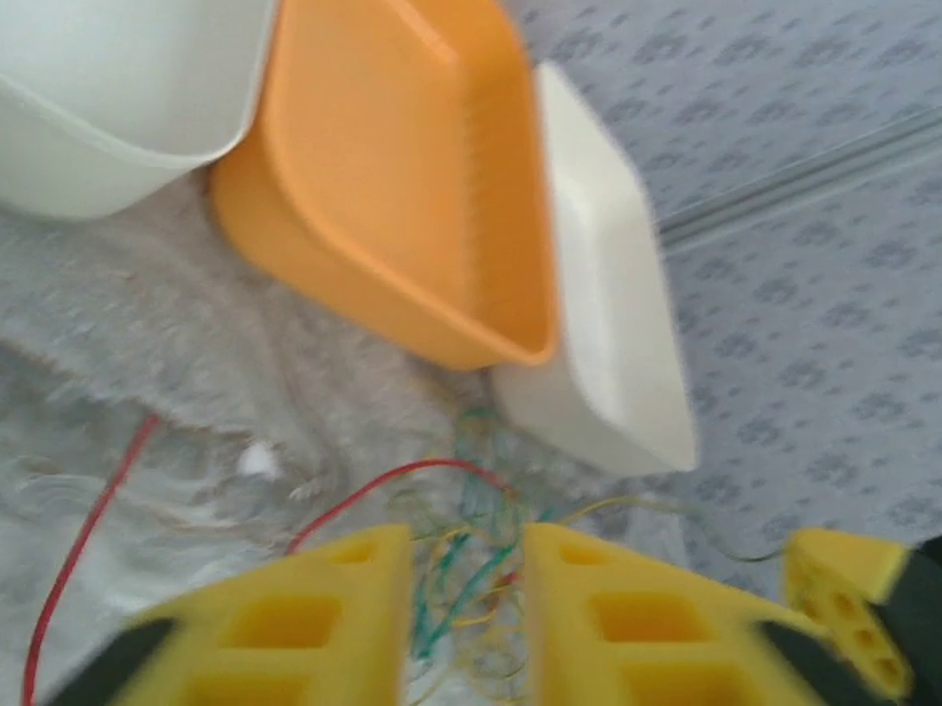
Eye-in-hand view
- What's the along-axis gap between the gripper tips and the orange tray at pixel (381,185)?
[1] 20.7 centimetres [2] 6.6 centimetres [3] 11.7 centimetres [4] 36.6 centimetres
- [4] 36.6 centimetres
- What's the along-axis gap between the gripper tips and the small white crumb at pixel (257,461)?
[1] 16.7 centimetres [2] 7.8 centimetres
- [1] 16.7 centimetres
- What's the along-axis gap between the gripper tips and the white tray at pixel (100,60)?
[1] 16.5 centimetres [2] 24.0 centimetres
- [2] 24.0 centimetres
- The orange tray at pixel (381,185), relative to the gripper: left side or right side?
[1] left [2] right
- [1] left
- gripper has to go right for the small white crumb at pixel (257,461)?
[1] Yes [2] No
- [2] No
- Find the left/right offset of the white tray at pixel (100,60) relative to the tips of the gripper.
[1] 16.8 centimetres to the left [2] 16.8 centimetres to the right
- [1] 16.8 centimetres to the left
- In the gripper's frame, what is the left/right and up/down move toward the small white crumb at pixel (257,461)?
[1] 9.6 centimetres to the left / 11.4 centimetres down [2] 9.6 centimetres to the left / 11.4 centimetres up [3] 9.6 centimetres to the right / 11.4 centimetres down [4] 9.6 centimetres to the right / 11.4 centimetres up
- [1] 9.6 centimetres to the left / 11.4 centimetres down
